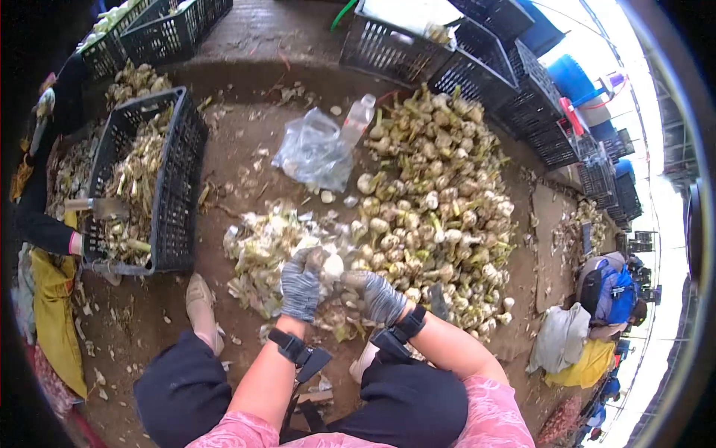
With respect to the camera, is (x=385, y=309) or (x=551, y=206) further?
(x=551, y=206)

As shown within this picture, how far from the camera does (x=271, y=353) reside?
0.28m

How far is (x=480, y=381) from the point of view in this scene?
0.853 feet

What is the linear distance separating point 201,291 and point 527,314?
1.34 m

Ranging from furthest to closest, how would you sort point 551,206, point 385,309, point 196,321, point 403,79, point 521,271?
1. point 551,206
2. point 521,271
3. point 403,79
4. point 196,321
5. point 385,309

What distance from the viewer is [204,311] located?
45.8 centimetres

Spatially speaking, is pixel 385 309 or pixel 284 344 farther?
pixel 385 309

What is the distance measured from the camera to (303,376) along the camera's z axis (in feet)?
1.00

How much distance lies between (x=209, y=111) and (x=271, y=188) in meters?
0.37

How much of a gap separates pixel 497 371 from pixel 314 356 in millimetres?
299

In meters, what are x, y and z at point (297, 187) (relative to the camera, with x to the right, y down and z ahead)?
(-0.165, -0.137, 0.624)

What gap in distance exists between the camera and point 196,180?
1.676 feet

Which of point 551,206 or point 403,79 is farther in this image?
point 551,206

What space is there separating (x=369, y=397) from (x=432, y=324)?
155 mm

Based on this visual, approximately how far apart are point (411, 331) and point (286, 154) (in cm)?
53.7

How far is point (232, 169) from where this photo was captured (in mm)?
573

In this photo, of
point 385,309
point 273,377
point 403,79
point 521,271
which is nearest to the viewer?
point 273,377

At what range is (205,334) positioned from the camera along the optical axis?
415mm

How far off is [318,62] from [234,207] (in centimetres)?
51.4

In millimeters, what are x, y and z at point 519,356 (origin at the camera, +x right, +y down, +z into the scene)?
(846, 621, 843)

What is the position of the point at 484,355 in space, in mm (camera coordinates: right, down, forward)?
(208, 193, 295)

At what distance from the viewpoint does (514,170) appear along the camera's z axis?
0.90 meters

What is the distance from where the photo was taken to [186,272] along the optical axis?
490 millimetres
